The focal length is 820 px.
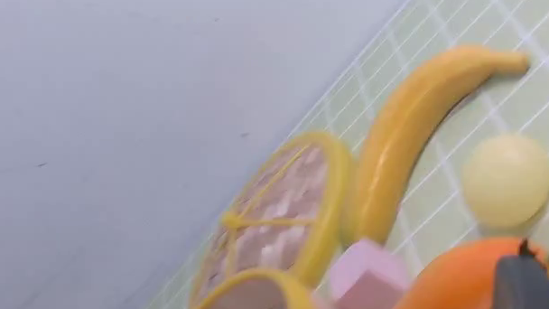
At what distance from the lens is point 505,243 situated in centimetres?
38.5

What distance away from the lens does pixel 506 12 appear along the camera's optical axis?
0.609 meters

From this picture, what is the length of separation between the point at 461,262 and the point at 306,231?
22.9cm

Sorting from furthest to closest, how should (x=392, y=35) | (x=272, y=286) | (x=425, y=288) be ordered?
(x=392, y=35) > (x=272, y=286) > (x=425, y=288)

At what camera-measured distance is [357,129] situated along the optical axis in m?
0.709

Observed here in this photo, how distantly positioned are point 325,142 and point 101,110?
0.256m

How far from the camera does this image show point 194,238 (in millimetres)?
879

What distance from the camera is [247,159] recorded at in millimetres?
839

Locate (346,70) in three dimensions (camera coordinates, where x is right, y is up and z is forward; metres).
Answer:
(0.071, 0.083, 0.805)

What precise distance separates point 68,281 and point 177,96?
24.4 cm

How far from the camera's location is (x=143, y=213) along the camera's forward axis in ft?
2.822

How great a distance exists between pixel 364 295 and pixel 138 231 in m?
0.407

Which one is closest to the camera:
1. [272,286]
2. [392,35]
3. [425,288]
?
[425,288]

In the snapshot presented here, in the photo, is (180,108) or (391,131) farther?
(180,108)

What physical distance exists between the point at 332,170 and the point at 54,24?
0.308 meters

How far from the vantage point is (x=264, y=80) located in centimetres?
80.0

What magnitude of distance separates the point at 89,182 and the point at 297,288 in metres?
0.393

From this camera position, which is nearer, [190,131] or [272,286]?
[272,286]

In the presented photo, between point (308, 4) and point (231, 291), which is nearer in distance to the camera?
point (231, 291)

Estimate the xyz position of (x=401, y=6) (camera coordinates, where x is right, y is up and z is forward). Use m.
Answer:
(0.121, 0.141, 0.775)

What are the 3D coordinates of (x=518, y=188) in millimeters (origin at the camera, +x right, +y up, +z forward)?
(133, -18, 444)

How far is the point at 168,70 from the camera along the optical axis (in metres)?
0.787

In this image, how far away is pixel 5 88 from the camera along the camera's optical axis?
0.777 m
